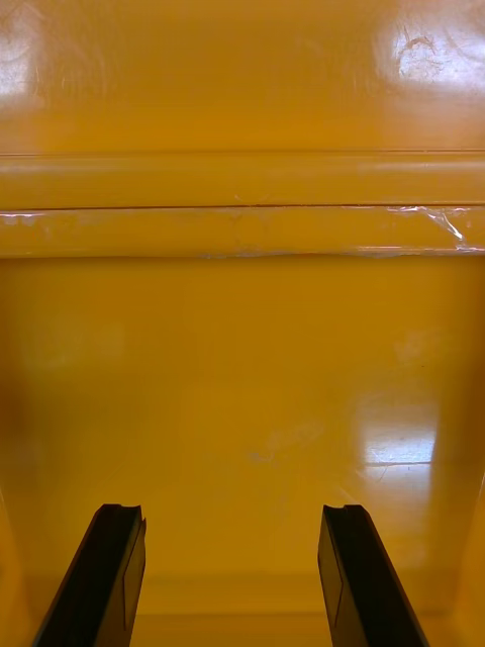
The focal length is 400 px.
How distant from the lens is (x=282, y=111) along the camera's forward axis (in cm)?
17.4

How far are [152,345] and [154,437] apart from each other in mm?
58

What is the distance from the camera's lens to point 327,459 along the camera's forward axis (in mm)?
237

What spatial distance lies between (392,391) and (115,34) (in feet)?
0.714

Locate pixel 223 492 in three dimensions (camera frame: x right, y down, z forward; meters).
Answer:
(-0.006, 0.104, 0.244)

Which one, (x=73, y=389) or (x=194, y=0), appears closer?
(x=194, y=0)

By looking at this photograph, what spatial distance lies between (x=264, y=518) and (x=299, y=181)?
0.211 m

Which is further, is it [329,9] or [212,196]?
[329,9]

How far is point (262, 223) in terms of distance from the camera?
12.7 cm

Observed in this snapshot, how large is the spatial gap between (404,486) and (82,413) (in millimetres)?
199

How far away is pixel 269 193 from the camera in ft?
0.407

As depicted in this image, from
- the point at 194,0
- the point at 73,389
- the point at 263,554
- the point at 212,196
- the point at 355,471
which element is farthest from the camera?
the point at 263,554

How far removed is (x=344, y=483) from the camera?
0.243 metres

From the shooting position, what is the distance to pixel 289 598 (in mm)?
276

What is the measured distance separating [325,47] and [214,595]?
32.9cm

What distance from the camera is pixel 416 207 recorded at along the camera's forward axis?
0.126 meters

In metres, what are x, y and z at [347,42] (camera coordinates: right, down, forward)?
(0.048, -0.118, 0.166)

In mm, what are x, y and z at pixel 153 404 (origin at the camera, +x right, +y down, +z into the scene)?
(-45, 46, 223)

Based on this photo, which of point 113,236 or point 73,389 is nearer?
point 113,236

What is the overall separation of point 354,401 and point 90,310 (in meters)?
0.151

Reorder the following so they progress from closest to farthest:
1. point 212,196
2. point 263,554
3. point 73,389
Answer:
point 212,196 → point 73,389 → point 263,554

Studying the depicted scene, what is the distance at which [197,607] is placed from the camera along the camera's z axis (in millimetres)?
278

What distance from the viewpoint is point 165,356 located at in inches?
8.39
